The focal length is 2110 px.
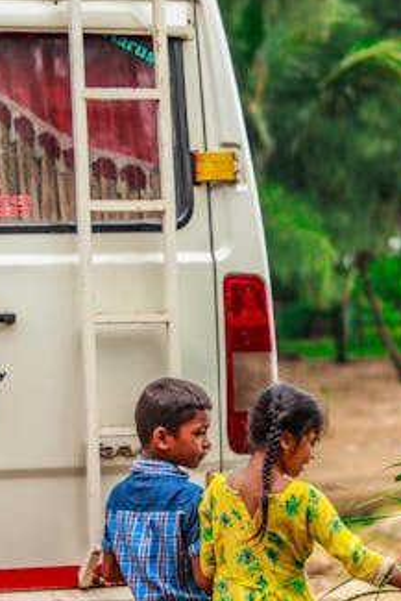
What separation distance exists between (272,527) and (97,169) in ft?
4.00

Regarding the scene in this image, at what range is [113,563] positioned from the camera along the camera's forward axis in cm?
555

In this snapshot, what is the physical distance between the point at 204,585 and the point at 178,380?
1.79 feet

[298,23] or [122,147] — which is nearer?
[122,147]

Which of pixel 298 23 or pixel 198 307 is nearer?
pixel 198 307

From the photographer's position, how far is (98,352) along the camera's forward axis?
5739 mm

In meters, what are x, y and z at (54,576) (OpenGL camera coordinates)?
(-0.39, -0.74, -5.70)

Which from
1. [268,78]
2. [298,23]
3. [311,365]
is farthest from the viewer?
[311,365]

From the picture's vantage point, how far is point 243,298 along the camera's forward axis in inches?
231

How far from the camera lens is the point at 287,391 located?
515 centimetres

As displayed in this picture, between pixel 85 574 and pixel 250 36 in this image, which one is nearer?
pixel 85 574

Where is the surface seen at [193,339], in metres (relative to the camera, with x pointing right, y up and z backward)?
(-0.02, -0.11, -5.82)

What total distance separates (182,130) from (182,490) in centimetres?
107

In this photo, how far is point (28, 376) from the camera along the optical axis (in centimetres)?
568

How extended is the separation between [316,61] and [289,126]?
0.83 meters

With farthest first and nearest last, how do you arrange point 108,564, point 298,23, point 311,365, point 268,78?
point 311,365
point 268,78
point 298,23
point 108,564

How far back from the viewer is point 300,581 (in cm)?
529

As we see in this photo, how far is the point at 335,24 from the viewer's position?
75.3 feet

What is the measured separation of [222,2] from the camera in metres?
18.0

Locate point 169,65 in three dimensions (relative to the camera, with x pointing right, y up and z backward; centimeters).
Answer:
(-9, 65, -587)

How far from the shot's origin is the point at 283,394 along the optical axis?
514 cm

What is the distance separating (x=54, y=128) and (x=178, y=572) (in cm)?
129

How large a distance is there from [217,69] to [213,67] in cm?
1
